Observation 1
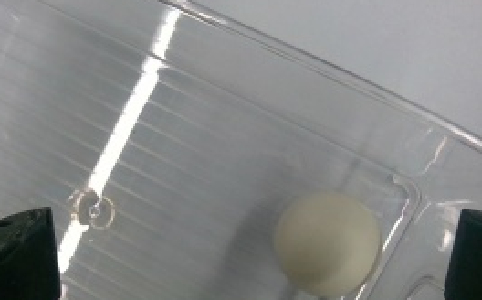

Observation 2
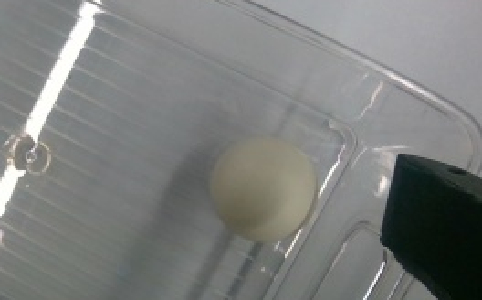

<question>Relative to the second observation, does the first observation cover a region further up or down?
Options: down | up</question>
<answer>up</answer>
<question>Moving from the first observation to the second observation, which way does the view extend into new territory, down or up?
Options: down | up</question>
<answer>down</answer>
